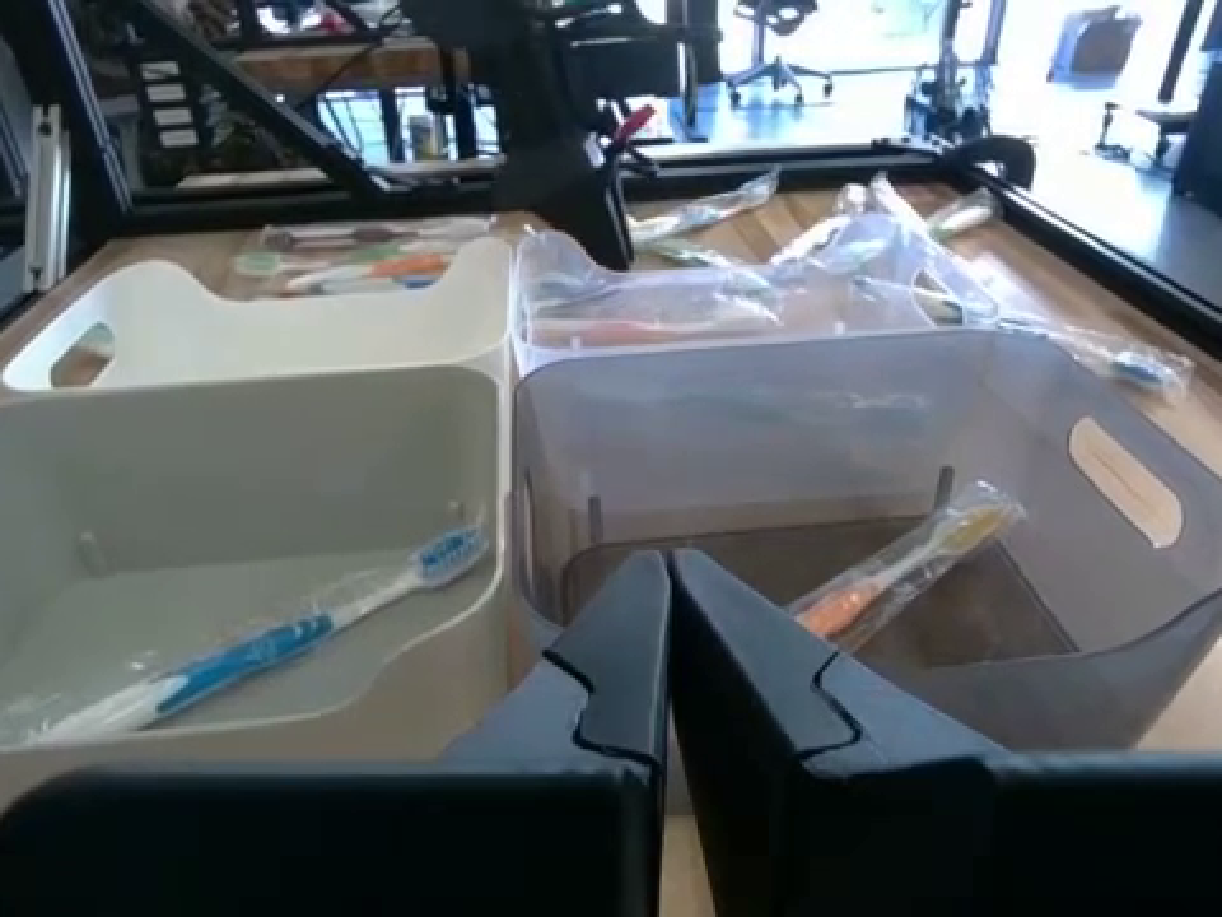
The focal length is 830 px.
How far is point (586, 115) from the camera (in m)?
0.45
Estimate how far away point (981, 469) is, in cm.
33.1
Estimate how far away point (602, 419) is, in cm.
31.4
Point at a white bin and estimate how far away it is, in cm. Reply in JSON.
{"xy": [189, 334], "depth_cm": 41.6}
